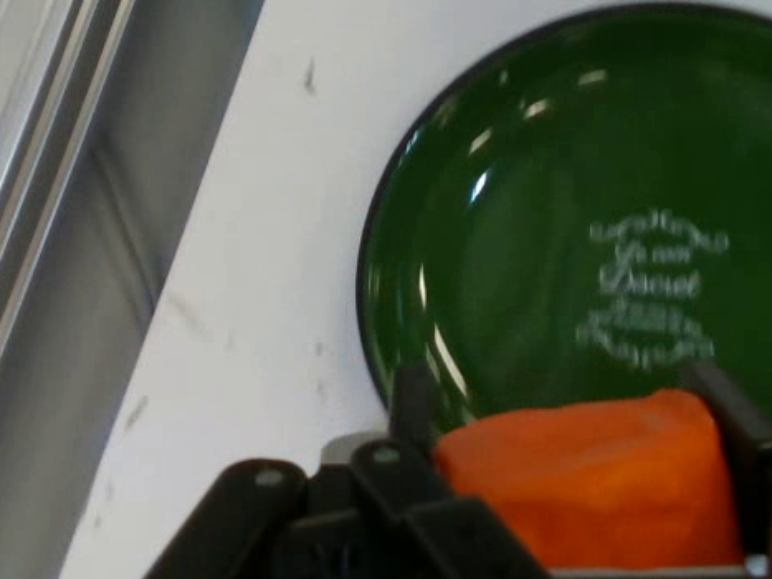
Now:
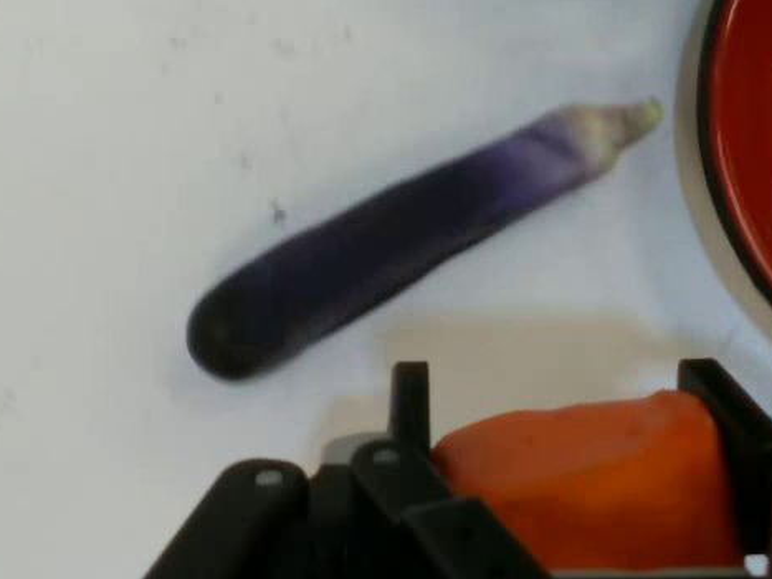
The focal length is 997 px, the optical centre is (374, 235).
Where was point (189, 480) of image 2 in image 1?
out of view
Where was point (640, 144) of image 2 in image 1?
out of view
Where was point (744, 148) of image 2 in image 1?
out of view
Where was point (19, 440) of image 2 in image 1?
out of view
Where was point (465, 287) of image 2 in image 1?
out of view
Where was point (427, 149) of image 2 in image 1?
out of view
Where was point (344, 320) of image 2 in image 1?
out of view
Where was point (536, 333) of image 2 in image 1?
out of view
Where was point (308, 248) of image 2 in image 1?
out of view
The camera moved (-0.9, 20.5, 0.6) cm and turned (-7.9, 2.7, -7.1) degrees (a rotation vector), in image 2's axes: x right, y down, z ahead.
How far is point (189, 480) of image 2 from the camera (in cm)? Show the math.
Match in image 1: out of view, so can't triangulate
Depth by eye ~ 42.7 cm
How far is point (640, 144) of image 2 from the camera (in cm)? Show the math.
Match in image 1: out of view, so can't triangulate
Depth by eye ~ 38.8 cm
